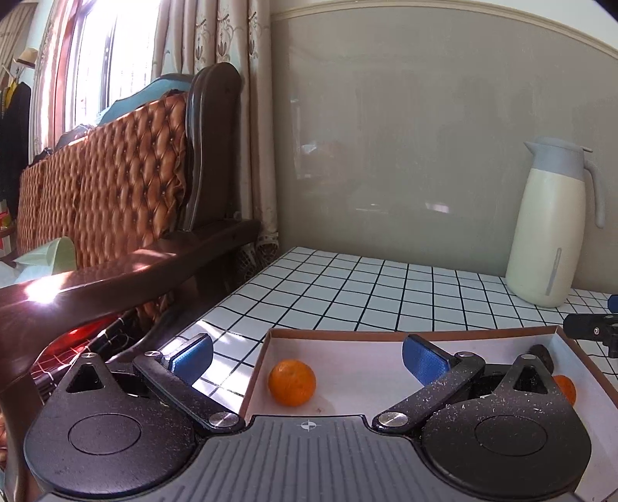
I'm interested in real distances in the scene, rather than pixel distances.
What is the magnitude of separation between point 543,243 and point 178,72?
0.812 metres

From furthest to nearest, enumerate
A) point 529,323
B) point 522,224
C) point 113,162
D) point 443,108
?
point 113,162 > point 443,108 > point 522,224 > point 529,323

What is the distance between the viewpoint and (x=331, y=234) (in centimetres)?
61.4

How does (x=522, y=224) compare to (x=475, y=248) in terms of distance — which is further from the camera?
(x=475, y=248)

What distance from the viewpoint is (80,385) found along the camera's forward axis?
6.5cm

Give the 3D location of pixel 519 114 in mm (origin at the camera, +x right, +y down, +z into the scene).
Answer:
(395, -287, 378)

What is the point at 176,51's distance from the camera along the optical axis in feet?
1.623

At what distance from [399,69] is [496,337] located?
49.1 centimetres

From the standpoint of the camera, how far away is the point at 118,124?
1.730ft

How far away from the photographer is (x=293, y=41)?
1.597 ft

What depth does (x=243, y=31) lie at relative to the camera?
0.458 metres

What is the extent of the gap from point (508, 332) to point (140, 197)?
2.074ft

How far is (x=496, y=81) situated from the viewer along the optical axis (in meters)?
0.373

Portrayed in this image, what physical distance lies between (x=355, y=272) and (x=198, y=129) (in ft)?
1.247

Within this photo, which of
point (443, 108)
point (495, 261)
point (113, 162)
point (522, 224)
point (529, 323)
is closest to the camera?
point (529, 323)

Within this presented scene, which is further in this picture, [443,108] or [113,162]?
[113,162]

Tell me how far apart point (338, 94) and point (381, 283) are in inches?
14.90

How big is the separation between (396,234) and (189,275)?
0.392m

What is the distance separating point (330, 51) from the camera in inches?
18.57

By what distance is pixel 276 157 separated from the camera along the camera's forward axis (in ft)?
1.967

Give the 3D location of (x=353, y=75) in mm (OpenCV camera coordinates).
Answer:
(89, -378, 478)

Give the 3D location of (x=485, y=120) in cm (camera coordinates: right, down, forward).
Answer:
(32.7, -27.2, 41.3)

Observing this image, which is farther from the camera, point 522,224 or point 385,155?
point 385,155
